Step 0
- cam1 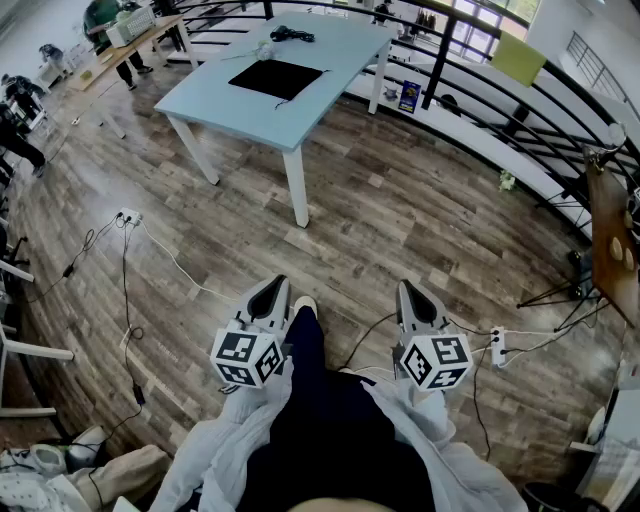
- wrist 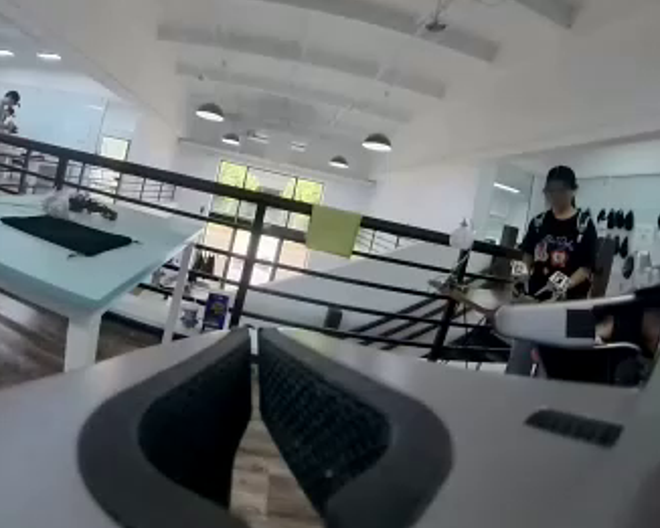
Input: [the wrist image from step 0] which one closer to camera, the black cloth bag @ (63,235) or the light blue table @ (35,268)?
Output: The light blue table.
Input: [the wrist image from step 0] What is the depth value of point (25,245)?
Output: ~0.51 m.
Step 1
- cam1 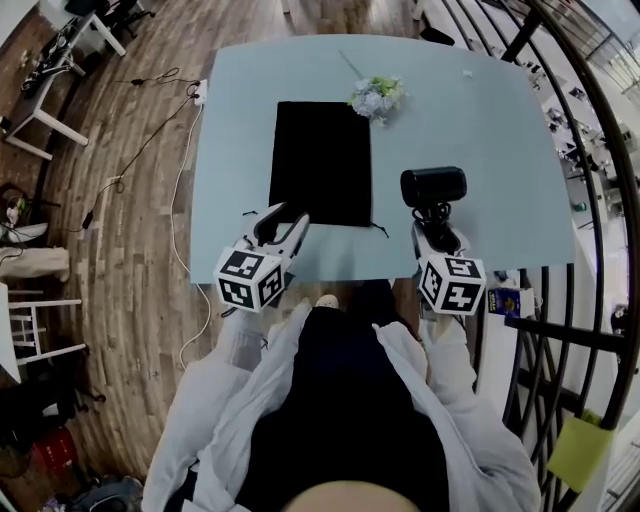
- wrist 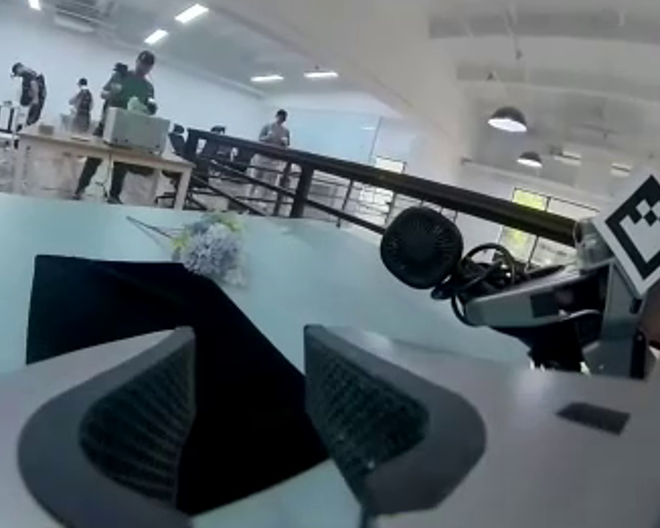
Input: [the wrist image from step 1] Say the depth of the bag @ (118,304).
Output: ~0.29 m.
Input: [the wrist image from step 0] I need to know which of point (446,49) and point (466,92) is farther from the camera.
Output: Point (466,92).
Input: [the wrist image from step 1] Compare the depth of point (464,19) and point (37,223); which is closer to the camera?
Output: Point (37,223).
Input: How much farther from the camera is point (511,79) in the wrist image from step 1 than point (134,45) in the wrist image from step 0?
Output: 1.30 m.
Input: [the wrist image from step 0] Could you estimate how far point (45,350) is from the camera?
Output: ~1.10 m.
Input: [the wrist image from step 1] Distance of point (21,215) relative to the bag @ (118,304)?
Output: ~0.32 m.
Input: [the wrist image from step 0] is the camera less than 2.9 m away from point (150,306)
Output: Yes.
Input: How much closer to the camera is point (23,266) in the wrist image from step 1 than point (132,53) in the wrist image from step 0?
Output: 3.19 m.
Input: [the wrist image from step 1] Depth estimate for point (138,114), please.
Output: ~1.58 m.
